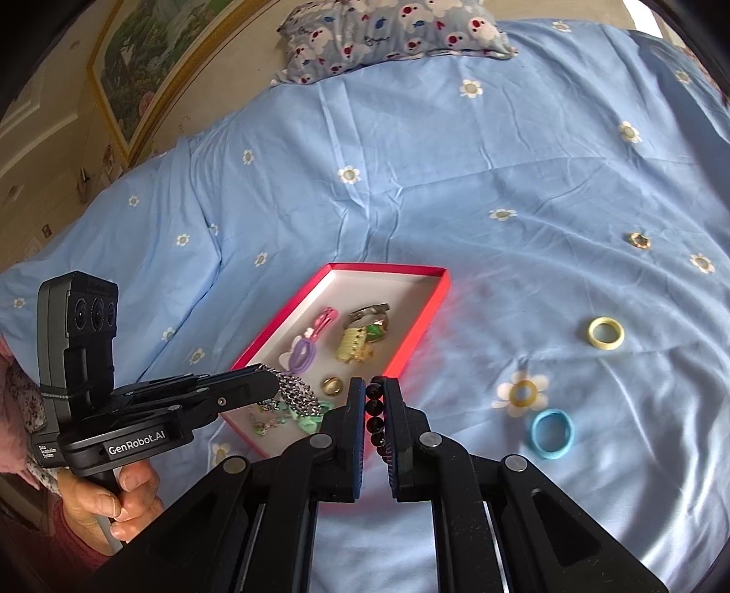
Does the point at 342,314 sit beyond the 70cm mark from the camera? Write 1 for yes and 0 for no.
0

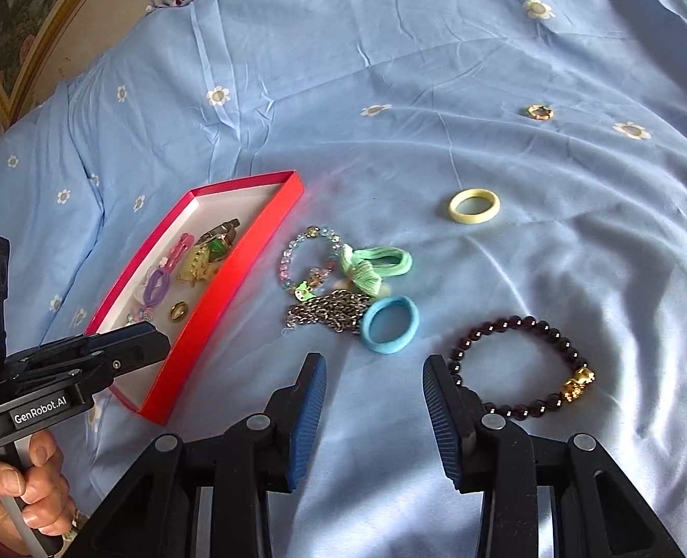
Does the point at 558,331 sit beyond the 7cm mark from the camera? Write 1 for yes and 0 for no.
1

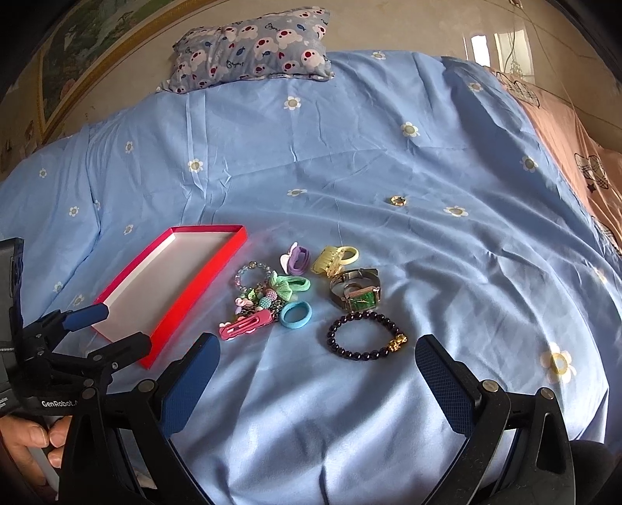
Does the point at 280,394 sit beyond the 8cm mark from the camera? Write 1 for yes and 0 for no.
1

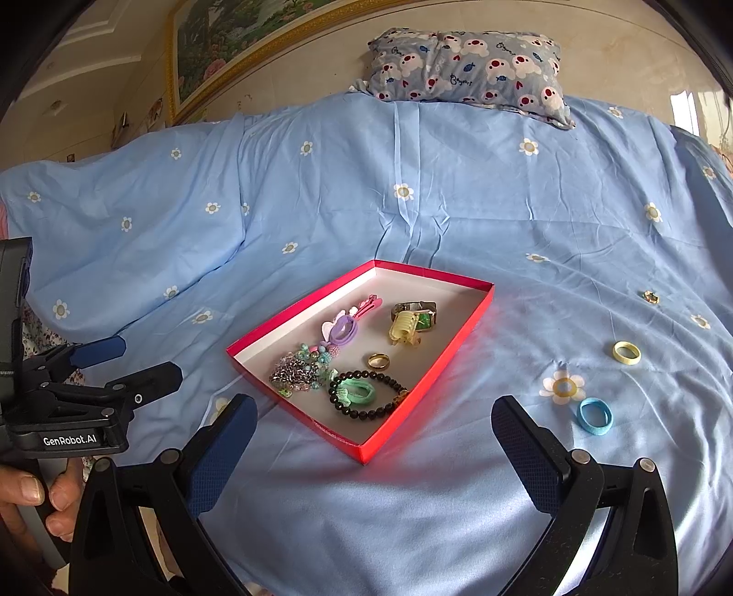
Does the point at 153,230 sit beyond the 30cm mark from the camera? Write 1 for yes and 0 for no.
1

